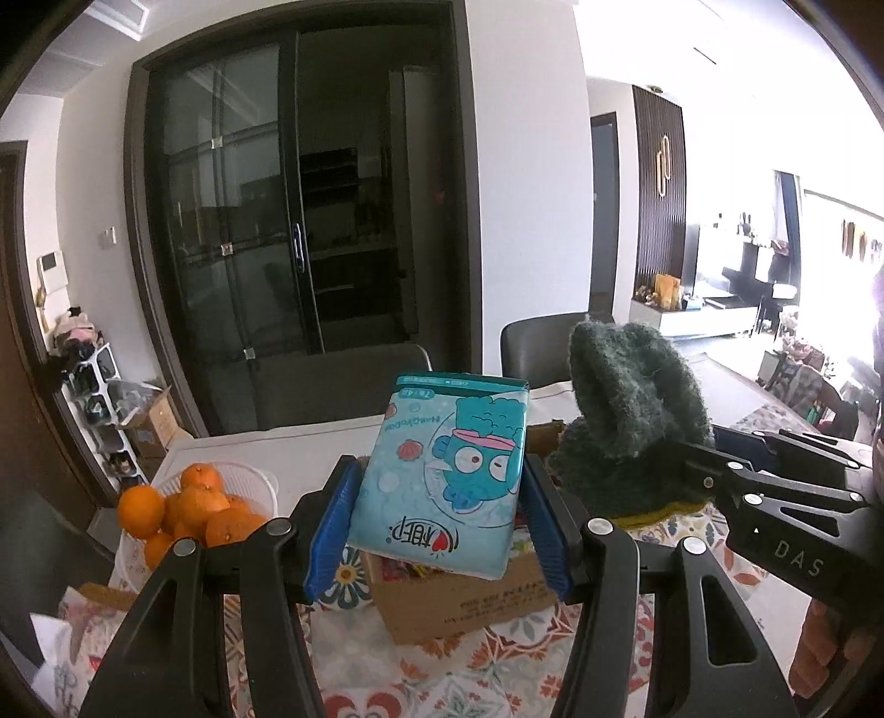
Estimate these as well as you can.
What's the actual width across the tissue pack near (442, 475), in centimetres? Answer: About 5.0 centimetres.
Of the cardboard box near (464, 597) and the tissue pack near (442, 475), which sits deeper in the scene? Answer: The cardboard box.
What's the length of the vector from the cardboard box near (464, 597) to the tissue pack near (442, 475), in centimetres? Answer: About 19.2 centimetres.
